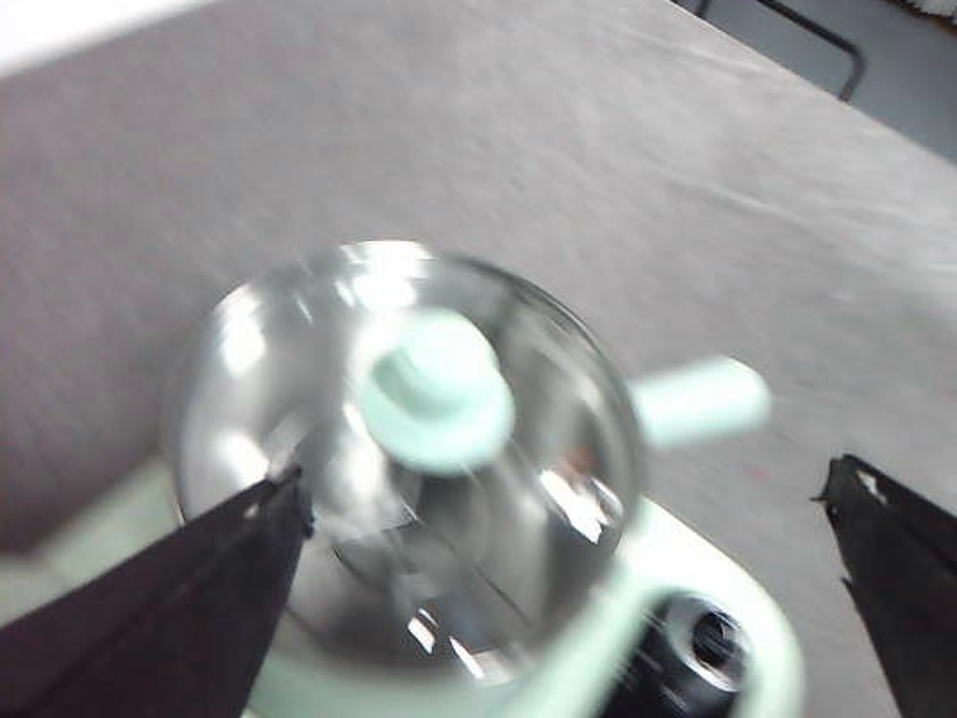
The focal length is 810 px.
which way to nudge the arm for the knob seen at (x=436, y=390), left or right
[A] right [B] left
[B]
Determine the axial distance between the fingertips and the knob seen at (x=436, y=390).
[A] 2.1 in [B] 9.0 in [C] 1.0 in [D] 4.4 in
[D]
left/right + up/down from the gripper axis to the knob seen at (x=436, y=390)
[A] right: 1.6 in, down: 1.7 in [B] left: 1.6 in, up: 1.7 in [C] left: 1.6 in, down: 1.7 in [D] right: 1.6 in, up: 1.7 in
[C]
